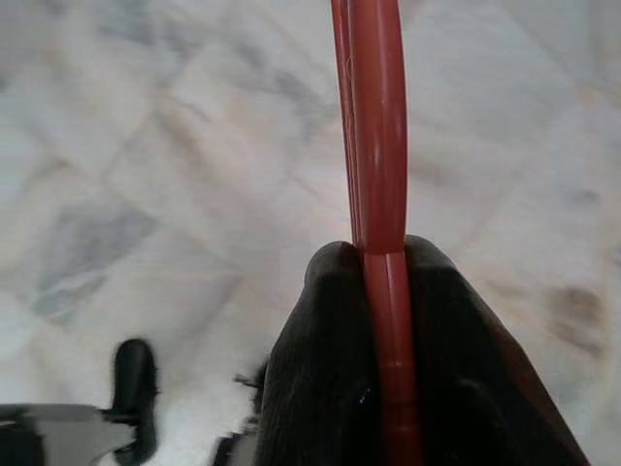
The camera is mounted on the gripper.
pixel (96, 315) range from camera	661 mm
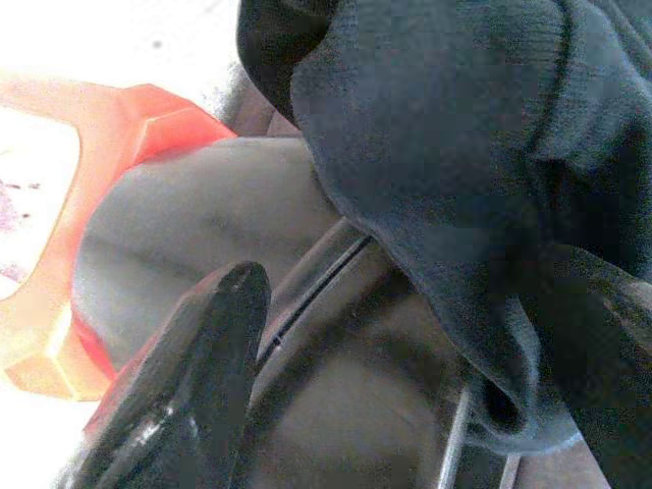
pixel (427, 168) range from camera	97 mm
